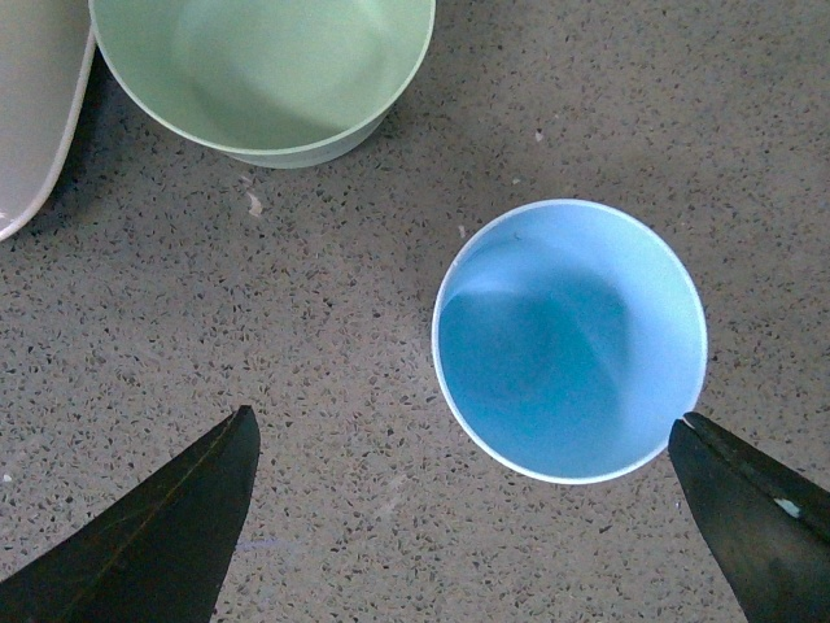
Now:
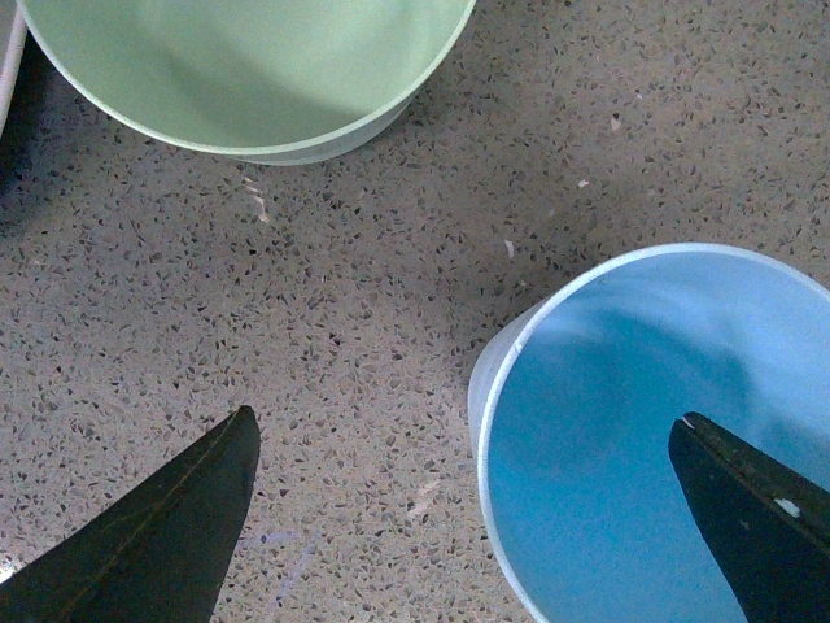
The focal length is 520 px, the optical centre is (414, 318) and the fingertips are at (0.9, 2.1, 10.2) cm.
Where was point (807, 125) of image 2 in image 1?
[681, 137]
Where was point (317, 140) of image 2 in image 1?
[315, 145]
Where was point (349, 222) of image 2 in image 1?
[337, 212]
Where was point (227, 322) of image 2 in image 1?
[242, 291]
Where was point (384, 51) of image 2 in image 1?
[362, 82]
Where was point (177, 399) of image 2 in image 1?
[202, 352]
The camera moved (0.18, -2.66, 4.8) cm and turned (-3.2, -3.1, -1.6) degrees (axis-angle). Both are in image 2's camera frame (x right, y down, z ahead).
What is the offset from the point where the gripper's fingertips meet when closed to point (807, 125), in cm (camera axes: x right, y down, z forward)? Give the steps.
Match in image 1: (681, 137)
Lens distortion: small
With the camera's turn undone = (681, 137) rotated by (3.2, 3.1, 1.6) degrees = (730, 106)
Disparity in x = 730 − 807 = -77 px
Pixels from centre = 730 − 414 = 316 px
Depth = (focal length × move right − pixels from centre × move ahead) / disparity = (520 × 0.18 − 316 × 4.8) / (-77) = (93.6 − 1516.8) / (-77) = -1423.2 / (-77) = 18.5 cm
Right of the camera ≈ 14.1 cm
Down from the camera ≈ -7.0 cm
From the fingertips = (right, down, depth) − fingertips = (14.1, -7.0, 18.5) − (0.9, 2.1, 10.2) = (13.2, -9.1, 8.3) cm
If I closed now, would that point be between the fingertips? no
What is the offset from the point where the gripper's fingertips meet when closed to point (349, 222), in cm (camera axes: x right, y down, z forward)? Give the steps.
Match in image 1: (337, 212)
Lens distortion: small
With the camera's turn undone = (337, 212) rotated by (3.2, 3.1, 1.6) degrees = (368, 180)
Disparity in y = 180 − 222 = -42 px
Pixels from centre = 180 − 318 = -138 px
Depth = (focal length × move down − pixels from centre × move ahead) / disparity = (520 × (-2.66) − (-138) × 4.8) / (-42) = (-1383.2 − (-662.4)) / (-42) = -720.8 / (-42) = 17.2 cm
Right of the camera = (x − centre x) × depth / focal length = (349 − 414) × 17.2 / 520 = -2.1 cm
Down from the camera = (y − centre y) × depth / focal length = (222 − 318) × 17.2 / 520 = -3.2 cm
From the fingertips = (right, down, depth) − fingertips = (-2.1, -3.2, 17.2) − (0.9, 2.1, 10.2) = (-3.0, -5.3, 7.0) cm
If I closed now, would that point be between the fingertips? no
